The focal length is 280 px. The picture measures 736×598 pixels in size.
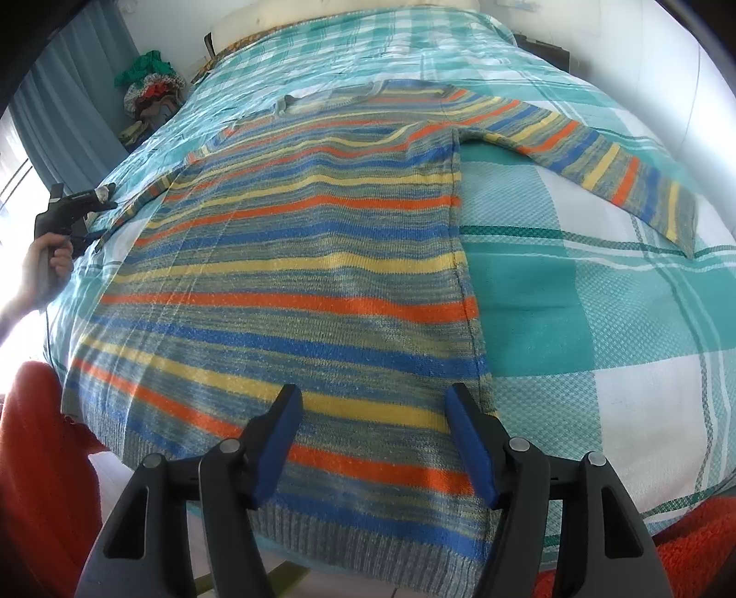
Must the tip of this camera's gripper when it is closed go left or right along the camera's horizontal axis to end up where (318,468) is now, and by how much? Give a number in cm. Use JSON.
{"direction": "left", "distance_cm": 2.4}

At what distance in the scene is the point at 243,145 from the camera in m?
0.303

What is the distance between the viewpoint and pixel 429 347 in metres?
0.121

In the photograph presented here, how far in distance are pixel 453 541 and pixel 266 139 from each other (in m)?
0.414

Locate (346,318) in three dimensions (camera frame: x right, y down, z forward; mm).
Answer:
(-13, 1, 135)

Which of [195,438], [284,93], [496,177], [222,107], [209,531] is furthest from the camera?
[222,107]

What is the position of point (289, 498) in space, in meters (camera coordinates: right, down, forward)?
(-0.036, 0.078, 0.099)

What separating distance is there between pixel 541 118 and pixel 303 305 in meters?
0.309

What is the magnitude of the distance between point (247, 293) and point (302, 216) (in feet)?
0.214

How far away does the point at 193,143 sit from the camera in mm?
397

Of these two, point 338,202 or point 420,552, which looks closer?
point 420,552

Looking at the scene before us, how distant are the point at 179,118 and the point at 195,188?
1.212 m

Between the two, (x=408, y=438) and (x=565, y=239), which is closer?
(x=408, y=438)

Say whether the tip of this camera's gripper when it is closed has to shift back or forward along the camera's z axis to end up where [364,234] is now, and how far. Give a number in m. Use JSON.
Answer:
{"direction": "forward", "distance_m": 0.031}

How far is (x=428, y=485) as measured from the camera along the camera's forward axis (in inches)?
3.67

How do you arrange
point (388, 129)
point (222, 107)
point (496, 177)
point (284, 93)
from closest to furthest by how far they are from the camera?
point (496, 177), point (388, 129), point (284, 93), point (222, 107)

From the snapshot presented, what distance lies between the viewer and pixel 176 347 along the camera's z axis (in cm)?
14.8

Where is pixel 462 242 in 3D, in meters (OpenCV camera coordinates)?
(0.050, -0.041, 0.150)

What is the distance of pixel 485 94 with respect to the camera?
0.849 feet

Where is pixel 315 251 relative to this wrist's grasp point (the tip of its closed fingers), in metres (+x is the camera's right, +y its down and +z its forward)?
(-0.035, -0.074, 0.031)

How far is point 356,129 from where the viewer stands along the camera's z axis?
0.804 ft

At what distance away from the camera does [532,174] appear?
170 mm

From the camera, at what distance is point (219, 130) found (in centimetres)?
39.4

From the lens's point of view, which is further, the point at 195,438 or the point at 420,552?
the point at 195,438

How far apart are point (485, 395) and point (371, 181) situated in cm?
16.1

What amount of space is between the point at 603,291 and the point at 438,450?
12.0cm

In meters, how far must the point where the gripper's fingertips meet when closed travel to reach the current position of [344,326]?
0.035
